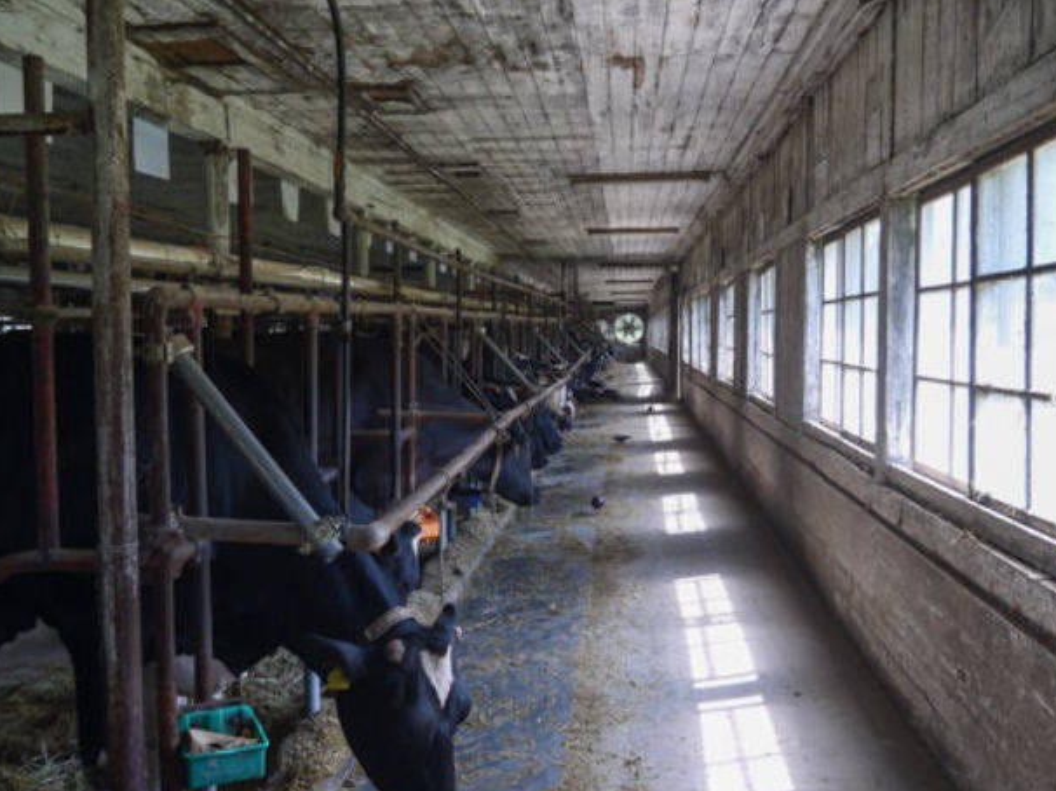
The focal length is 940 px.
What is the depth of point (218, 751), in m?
2.527
